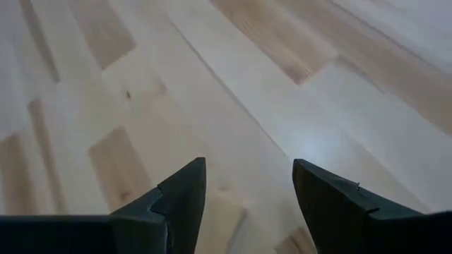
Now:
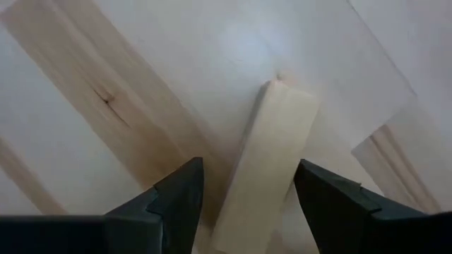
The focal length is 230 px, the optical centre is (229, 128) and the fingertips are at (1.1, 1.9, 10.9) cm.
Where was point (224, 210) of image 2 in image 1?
out of view
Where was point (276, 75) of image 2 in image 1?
[221, 187]
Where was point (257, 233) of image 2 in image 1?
out of view
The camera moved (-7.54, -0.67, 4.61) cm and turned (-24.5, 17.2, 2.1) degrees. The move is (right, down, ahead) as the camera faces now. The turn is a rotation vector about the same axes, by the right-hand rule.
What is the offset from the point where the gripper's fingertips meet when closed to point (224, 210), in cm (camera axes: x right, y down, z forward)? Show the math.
Same point in image 1: out of view, so can't triangulate
Depth by eye ≈ 9.9 cm
Right of the camera = (x - centre x) · depth / focal length = (224 - 229) · 9.9 / 230 = -0.2 cm
Down from the camera = (y - centre y) · depth / focal length = (210 - 128) · 9.9 / 230 = 3.5 cm
From the fingertips = (right, down, depth) - fingertips = (-0.2, 3.5, 9.9) - (1.1, 1.9, 10.9) = (-1.3, 1.6, -1.0) cm
Between the fingers? maybe
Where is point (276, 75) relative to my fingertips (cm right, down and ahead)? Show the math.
Same point in image 1: (221, 187)
Lens distortion: small
With the camera's turn undone = (221, 187) rotated by (24.5, -17.2, -2.1) degrees = (149, 88)
Parallax in x = 149 - 276 = -127 px
Pixels from centre = 149 - 229 = -80 px
Depth = (focal length · move right - pixels from centre · move ahead) / parallax = (230 · (-7.54) - (-80) · 4.61) / (-127) = (-1734.2 - (-368.8)) / (-127) = -1365.4 / (-127) = 10.8 cm
Right of the camera = (x - centre x) · depth / focal length = (276 - 229) · 10.8 / 230 = 2.2 cm
Down from the camera = (y - centre y) · depth / focal length = (75 - 128) · 10.8 / 230 = -2.5 cm
From the fingertips = (right, down, depth) - fingertips = (2.2, -2.5, 10.8) - (1.1, 1.9, 10.9) = (1.1, -4.4, -0.1) cm
Between the fingers? no
